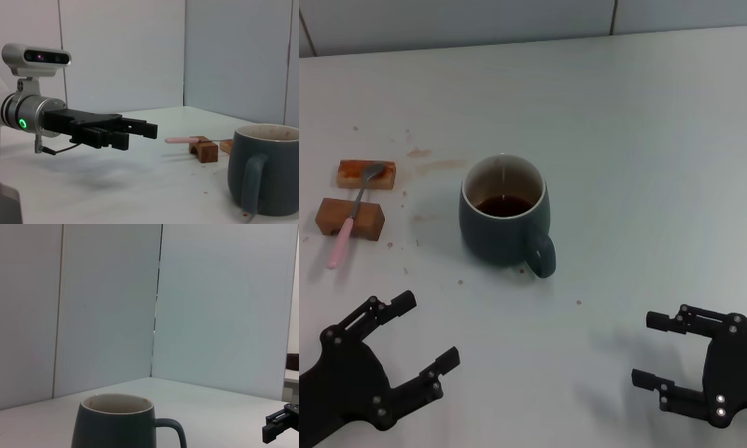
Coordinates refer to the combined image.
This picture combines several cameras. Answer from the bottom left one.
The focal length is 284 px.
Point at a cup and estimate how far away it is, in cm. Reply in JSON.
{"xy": [117, 421], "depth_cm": 25.9}
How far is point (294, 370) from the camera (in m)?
1.434
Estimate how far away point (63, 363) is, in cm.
64.0
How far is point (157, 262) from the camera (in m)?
0.943
